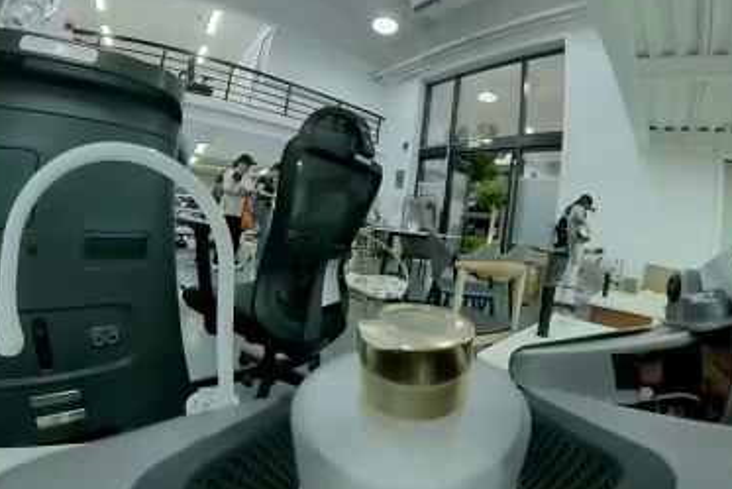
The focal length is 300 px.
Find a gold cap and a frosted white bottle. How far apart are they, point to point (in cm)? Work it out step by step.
Gold cap: pixel (417, 352), depth ≈ 6.0 cm
Frosted white bottle: pixel (411, 438), depth ≈ 6.3 cm
Gap across the image ≈ 2.3 cm
Depth gap = 6.3 - 6.0 = 0.3 cm
Distance = √(gap across the image² + depth gap²) = √(2.3² + 0.3²) = 2.3 cm
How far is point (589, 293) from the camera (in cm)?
379.5
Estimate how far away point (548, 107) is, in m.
4.711
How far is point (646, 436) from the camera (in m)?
0.047
